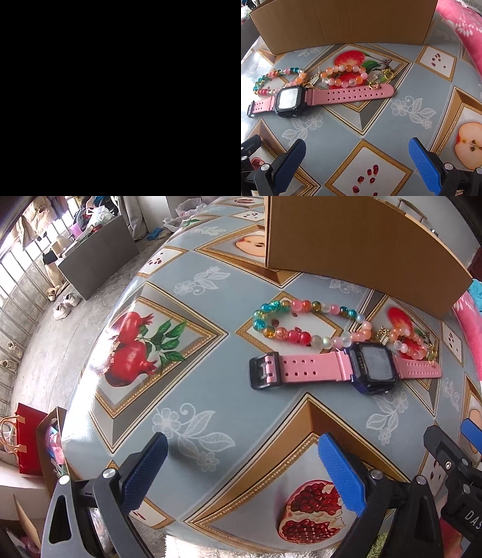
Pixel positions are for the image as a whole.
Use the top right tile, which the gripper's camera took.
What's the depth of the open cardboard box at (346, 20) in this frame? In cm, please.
16.3cm
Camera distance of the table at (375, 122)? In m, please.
0.140m
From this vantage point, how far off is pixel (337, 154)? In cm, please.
12.4cm
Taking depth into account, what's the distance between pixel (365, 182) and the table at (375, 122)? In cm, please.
6.7cm
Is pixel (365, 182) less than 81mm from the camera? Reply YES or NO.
NO
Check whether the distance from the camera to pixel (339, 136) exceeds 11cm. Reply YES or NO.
YES
